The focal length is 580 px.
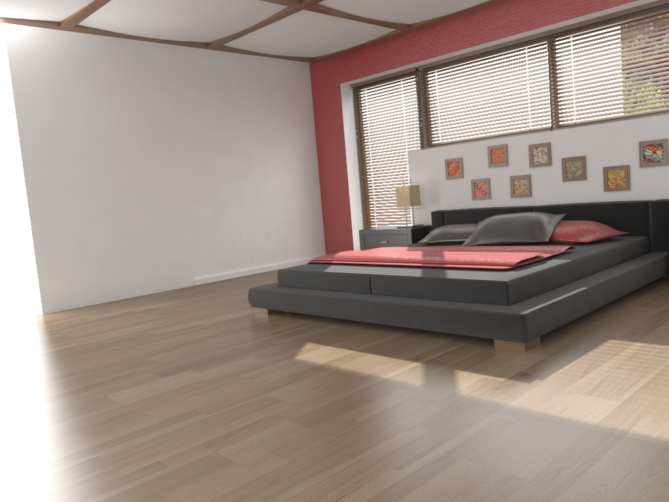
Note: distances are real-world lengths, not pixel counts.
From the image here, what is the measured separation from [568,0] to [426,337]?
3383mm

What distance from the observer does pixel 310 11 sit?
494cm

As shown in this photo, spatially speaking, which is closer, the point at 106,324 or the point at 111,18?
the point at 106,324

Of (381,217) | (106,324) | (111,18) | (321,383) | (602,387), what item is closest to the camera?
(602,387)

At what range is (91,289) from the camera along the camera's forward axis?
5.31m

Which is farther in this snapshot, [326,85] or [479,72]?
[326,85]

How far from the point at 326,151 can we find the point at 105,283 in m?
3.07

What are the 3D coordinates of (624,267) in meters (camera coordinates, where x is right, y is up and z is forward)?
(1.87, -0.11, 3.75)

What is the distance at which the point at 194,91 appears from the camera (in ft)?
19.8

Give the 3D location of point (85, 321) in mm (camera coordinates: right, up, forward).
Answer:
(-1933, -550, 4493)

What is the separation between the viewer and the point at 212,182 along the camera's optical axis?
6184mm

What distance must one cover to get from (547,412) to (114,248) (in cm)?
448

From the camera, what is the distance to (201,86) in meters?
6.08

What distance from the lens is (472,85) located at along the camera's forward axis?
5759 mm

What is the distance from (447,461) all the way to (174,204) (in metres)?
4.73

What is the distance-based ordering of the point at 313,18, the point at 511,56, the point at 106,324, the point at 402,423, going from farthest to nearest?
the point at 511,56 > the point at 313,18 > the point at 106,324 > the point at 402,423

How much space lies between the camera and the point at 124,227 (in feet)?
18.1

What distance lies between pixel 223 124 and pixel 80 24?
181 cm

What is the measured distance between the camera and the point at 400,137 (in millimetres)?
6567

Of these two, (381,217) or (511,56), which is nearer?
(511,56)

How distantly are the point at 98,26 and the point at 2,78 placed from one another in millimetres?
965

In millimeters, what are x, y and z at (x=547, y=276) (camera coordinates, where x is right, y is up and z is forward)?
(1177, -139, 3197)

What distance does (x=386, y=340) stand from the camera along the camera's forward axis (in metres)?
3.16
